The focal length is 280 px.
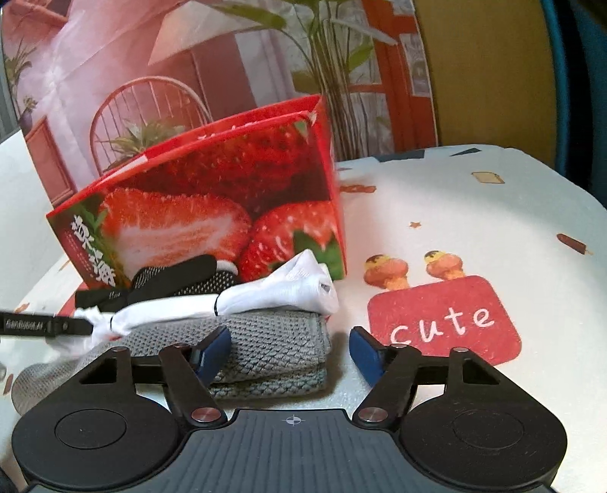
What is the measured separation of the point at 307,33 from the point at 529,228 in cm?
55.3

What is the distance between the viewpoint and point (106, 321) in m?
0.217

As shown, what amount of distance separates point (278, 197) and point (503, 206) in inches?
9.89

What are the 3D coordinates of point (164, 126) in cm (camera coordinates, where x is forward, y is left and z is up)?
(60.6, 32.3, 34.9)

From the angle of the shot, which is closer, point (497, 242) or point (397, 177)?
point (497, 242)

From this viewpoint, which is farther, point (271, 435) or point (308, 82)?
point (308, 82)

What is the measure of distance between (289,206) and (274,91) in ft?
1.621

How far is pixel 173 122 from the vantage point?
0.600 meters

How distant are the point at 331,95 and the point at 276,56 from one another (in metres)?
0.150

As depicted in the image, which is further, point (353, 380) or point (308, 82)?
point (308, 82)

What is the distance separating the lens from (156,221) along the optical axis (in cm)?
21.3

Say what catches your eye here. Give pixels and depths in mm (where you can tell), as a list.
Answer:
- tablecloth (474, 228): 230 mm
- dark band (217, 303)
- folded grey knit cloth (273, 341): 135 mm

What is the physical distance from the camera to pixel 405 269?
215mm

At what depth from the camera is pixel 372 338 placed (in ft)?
0.373

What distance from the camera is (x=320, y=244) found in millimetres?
209

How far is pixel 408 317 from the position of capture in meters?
0.176

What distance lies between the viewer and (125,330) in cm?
20.9

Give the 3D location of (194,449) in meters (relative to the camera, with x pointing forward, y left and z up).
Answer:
(0.045, 0.019, -0.036)
